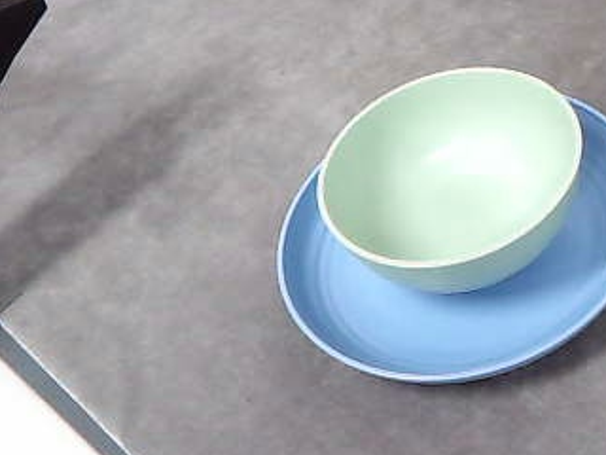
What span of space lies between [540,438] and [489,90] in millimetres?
189

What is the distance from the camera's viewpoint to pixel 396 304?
1.448ft

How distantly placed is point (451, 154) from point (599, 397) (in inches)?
6.54

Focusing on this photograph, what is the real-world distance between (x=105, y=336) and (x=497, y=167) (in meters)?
0.246

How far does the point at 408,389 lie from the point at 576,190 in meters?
0.128

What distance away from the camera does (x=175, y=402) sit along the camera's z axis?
0.462 metres

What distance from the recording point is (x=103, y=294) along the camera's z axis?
1.756ft

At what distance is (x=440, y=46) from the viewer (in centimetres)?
57.8

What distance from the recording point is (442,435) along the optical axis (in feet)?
1.280

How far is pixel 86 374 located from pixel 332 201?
177mm

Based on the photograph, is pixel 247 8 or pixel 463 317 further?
pixel 247 8

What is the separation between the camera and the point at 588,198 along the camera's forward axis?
0.438m

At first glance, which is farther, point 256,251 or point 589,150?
point 256,251

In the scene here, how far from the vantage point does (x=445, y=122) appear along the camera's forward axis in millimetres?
474

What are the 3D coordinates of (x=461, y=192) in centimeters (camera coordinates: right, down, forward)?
(8.7, -2.0, 46.8)

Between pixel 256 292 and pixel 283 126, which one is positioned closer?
pixel 256 292

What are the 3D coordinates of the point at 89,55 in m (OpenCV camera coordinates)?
(-0.167, -0.135, 0.721)

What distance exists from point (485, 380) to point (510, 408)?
0.020 metres

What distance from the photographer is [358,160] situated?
465mm

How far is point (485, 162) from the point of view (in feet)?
1.535

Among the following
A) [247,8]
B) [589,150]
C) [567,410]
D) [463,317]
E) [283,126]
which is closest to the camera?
[567,410]

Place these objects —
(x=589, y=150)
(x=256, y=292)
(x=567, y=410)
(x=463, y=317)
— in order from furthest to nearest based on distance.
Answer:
(x=256, y=292) → (x=589, y=150) → (x=463, y=317) → (x=567, y=410)

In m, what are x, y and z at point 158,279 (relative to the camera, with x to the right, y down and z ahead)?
(-0.086, 0.032, 0.528)
